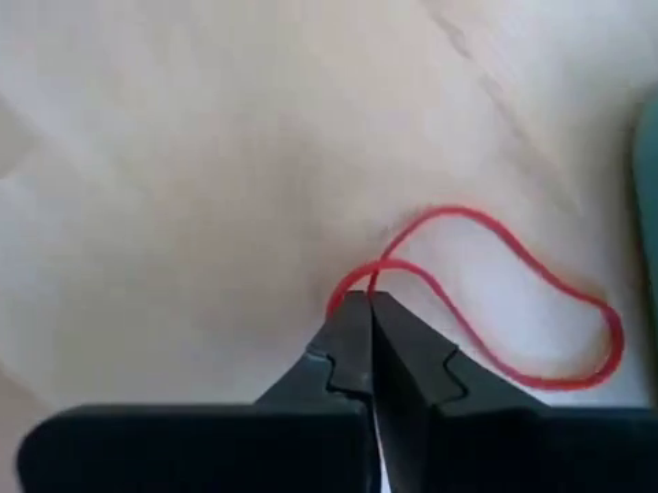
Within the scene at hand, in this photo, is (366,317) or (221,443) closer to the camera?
(221,443)

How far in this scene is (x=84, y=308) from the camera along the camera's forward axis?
118 millimetres

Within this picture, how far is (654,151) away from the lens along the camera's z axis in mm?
119

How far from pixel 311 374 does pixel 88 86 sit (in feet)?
0.316

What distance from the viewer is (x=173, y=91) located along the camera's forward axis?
0.116 meters

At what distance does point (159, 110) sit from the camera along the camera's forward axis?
4.58 inches

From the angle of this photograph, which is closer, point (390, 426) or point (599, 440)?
point (599, 440)

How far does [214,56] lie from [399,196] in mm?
63

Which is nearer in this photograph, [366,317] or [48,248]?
[366,317]

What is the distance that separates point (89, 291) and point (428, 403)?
97 millimetres

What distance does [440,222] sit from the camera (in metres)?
0.132

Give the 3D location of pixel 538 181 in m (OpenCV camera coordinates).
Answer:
(0.063, -0.020, 0.135)

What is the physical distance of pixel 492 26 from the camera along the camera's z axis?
0.421ft

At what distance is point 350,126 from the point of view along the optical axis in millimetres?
125

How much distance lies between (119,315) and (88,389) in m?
0.022

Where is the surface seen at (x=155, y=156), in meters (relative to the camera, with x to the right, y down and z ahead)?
(-0.046, -0.024, 0.117)

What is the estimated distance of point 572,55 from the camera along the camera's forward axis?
0.436ft
